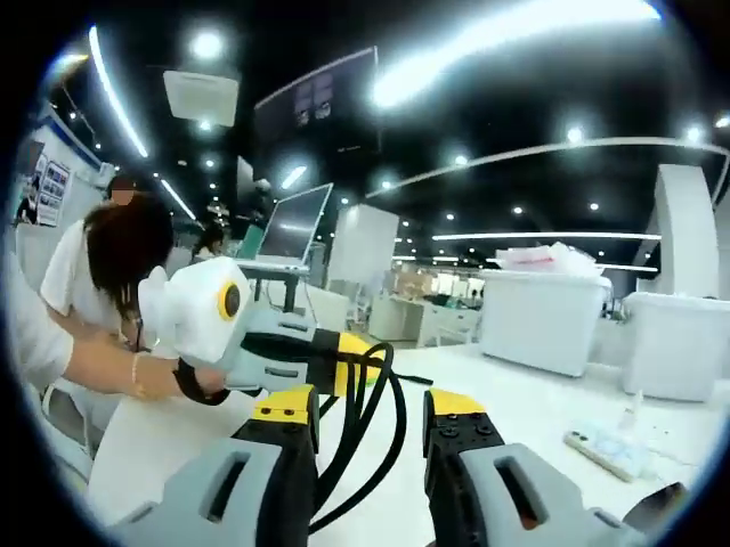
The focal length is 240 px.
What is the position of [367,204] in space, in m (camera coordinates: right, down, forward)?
(-0.225, -1.560, 5.276)

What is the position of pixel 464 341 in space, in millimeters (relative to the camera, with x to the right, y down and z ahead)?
(802, 624, 2070)

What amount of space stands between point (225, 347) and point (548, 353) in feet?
2.341

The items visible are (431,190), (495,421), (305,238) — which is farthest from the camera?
(431,190)

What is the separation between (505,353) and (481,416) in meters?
0.694

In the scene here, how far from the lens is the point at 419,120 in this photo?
2521mm

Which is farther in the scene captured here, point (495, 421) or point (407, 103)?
point (407, 103)

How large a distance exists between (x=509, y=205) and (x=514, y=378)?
4.380 m

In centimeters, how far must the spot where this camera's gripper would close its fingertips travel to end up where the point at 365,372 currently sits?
5.2

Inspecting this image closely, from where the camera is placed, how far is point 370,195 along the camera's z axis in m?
4.824

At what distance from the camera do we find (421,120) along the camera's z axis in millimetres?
2515

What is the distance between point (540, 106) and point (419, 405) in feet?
9.416

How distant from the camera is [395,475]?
0.167 metres

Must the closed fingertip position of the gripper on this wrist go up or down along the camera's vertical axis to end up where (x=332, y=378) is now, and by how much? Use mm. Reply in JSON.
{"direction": "down", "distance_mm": 24}

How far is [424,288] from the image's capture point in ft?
14.167

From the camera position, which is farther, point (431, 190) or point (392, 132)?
point (431, 190)

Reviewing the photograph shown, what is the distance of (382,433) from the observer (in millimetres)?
244

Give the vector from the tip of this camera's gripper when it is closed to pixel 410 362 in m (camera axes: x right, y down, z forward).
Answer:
(0.068, 0.164, 0.434)

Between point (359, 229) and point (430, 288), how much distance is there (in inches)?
78.39

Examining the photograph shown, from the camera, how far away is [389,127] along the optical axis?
2.765 metres

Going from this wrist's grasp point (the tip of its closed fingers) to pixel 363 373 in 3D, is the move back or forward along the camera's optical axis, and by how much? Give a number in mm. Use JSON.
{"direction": "forward", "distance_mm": 41}

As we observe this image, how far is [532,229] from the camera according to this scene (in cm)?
440.7

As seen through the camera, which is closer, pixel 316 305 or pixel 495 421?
pixel 495 421

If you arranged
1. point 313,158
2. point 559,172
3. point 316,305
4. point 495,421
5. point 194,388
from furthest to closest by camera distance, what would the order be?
point 559,172 > point 316,305 > point 313,158 > point 495,421 > point 194,388

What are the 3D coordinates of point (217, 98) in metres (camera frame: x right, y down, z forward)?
(-1.691, -1.849, 1.594)

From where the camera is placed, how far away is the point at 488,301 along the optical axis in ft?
2.304

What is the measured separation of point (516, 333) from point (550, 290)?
166 mm
